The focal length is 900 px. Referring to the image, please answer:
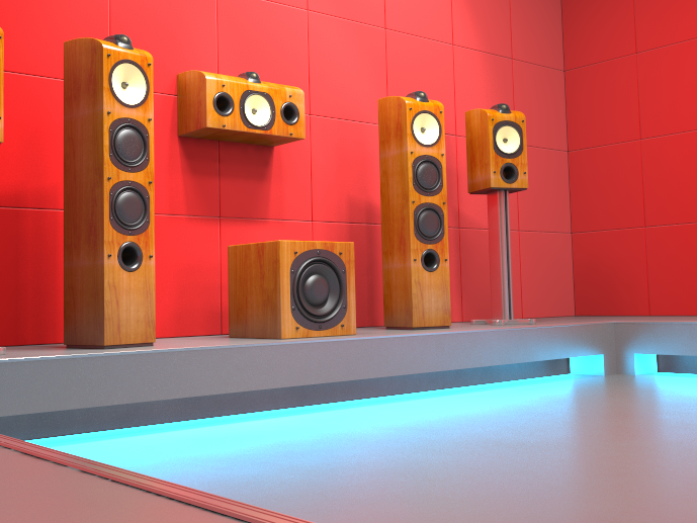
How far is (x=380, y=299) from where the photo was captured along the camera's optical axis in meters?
4.40

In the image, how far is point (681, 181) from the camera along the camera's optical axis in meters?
4.90

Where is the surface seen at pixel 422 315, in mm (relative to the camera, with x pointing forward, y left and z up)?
(3853, -316, -229)

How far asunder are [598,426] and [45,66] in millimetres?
2342

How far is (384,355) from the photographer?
3333 millimetres

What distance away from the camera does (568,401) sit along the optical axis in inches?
129

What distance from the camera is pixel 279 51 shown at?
407cm

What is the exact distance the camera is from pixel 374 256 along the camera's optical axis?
4.39 m

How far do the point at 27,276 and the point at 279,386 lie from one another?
3.42 feet

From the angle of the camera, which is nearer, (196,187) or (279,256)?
(279,256)

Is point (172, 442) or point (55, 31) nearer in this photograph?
point (172, 442)

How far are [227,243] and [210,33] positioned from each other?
2.97 feet

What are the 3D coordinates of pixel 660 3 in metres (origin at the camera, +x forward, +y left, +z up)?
(4.99, -1.75, 1.45)

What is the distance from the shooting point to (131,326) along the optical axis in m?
2.94

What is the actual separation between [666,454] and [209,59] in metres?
2.52

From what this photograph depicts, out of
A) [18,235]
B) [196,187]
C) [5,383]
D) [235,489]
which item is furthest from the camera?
[196,187]

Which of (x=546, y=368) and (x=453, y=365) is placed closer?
(x=453, y=365)

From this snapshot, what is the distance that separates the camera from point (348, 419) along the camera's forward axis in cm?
294

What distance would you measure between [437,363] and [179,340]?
1.00 metres

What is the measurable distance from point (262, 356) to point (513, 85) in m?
2.84

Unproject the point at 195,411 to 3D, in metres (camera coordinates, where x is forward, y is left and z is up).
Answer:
(3.04, 0.51, -0.50)

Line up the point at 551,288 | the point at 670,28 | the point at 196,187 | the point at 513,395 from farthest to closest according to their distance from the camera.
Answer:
the point at 551,288
the point at 670,28
the point at 196,187
the point at 513,395

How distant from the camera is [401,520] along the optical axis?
5.26 ft
